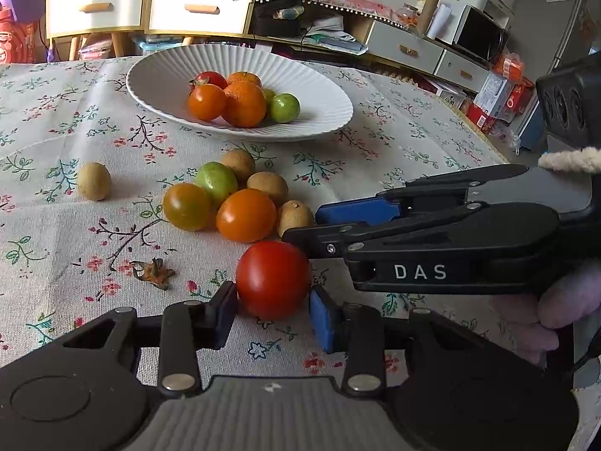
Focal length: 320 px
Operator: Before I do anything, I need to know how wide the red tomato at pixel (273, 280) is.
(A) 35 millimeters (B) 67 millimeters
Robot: A
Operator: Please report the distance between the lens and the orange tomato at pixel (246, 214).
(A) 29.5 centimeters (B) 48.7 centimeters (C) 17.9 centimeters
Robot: C
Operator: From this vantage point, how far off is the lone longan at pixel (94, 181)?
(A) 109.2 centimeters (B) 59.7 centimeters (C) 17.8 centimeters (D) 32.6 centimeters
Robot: C
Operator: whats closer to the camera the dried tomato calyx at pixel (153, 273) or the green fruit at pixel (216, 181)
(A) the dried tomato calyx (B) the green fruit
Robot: A
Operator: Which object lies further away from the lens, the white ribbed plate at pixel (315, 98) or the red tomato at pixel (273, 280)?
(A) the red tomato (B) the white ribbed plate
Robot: B
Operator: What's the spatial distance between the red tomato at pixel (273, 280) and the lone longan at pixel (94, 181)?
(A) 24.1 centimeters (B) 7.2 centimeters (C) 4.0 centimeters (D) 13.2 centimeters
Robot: D
